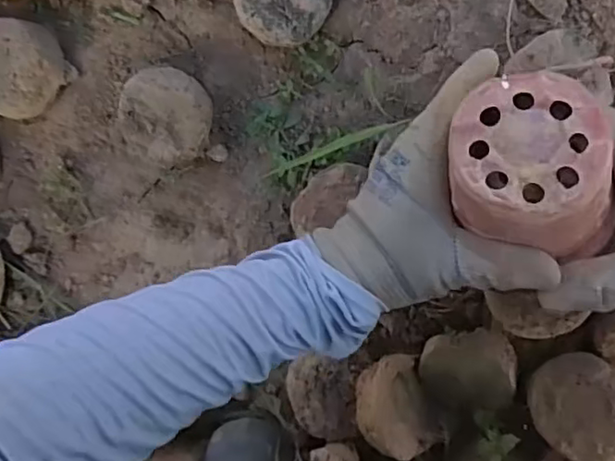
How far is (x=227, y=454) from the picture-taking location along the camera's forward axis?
1.630ft

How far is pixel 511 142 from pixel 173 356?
0.186 meters

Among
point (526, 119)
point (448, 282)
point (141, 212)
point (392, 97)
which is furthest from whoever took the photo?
point (141, 212)

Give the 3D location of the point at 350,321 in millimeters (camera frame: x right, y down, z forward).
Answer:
(23, 45, 322)

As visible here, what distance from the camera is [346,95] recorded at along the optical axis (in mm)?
461

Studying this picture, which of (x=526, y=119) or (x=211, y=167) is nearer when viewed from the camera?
(x=526, y=119)

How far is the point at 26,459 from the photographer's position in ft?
0.877

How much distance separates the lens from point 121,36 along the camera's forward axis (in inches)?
18.80

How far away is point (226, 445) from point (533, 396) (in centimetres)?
23.5

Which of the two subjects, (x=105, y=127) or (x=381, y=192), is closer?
(x=381, y=192)

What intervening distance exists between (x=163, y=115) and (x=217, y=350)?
21.0cm

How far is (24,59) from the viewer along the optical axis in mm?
450

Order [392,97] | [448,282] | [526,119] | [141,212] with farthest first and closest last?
[141,212] → [392,97] → [448,282] → [526,119]

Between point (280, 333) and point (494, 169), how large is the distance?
133 mm

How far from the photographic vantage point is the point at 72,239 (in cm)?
51.8

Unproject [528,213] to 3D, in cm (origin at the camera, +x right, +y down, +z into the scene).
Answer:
(9.8, -0.8, 26.1)

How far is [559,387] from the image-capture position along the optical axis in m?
0.423

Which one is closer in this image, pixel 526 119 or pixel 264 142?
pixel 526 119

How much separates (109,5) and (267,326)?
1.033 feet

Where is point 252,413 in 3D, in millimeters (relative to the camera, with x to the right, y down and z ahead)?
(-43, 144, 516)

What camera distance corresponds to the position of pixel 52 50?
0.457m

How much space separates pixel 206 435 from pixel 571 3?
0.444 meters

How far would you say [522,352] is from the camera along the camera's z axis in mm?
447
